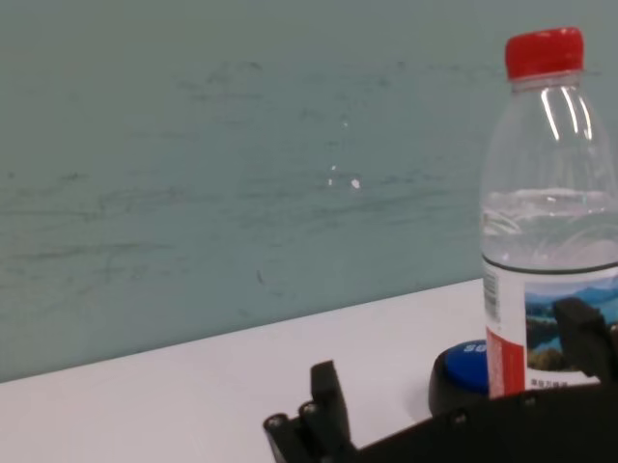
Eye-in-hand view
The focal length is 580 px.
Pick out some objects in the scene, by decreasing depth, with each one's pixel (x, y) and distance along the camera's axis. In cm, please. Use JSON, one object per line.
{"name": "blue and black button", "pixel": [460, 376], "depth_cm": 35.4}
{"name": "clear plastic water bottle", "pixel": [549, 192], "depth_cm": 24.9}

